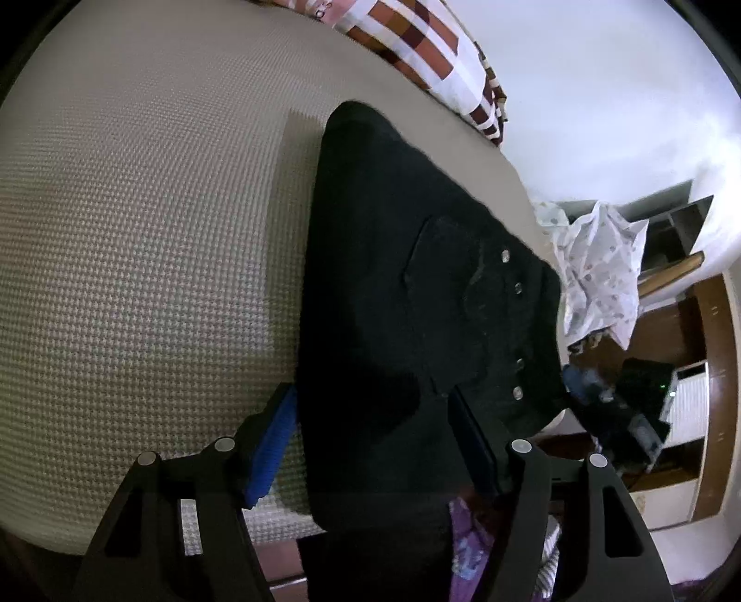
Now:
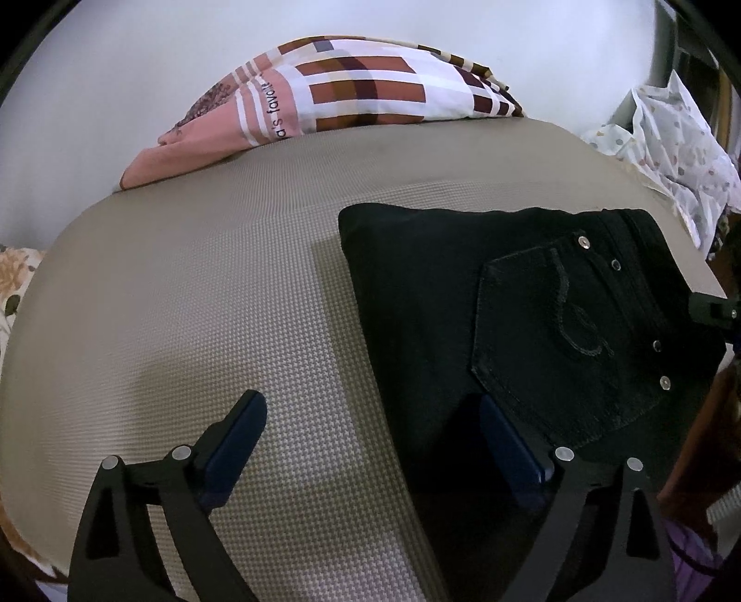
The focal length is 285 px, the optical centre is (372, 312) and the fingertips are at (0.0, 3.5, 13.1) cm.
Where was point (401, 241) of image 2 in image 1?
[389, 156]
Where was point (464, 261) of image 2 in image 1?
[421, 205]
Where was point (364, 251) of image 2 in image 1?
[353, 144]
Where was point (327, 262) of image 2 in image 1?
[297, 134]
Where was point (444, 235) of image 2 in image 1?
[420, 175]
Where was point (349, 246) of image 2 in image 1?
[339, 133]
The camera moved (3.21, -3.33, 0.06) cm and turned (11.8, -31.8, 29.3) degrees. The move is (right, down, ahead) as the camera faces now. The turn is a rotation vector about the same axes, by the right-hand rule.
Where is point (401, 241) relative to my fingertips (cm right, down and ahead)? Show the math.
Match in image 1: (389, 156)
Lens distortion: too large to triangulate
Depth ≈ 15.8 cm
Right of the camera = (x - centre x) × depth / focal length = (401 - 372) × 15.8 / 285 = 1.6 cm
Down from the camera = (y - centre y) × depth / focal length = (241 - 312) × 15.8 / 285 = -3.9 cm
Offset = (right, down, depth) - fingertips = (1.6, -3.9, 15.8) - (0.0, 3.5, 13.1) = (1.6, -7.4, 2.7) cm
Between the fingers? no
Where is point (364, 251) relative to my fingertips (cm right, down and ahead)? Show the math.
Match in image 1: (353, 144)
Lens distortion: too large to triangulate
Depth ≈ 15.9 cm
Right of the camera = (x - centre x) × depth / focal length = (364 - 372) × 15.9 / 285 = -0.4 cm
Down from the camera = (y - centre y) × depth / focal length = (251 - 312) × 15.9 / 285 = -3.4 cm
Offset = (right, down, depth) - fingertips = (-0.4, -3.4, 15.9) - (0.0, 3.5, 13.1) = (-0.4, -6.9, 2.8) cm
Between the fingers? no
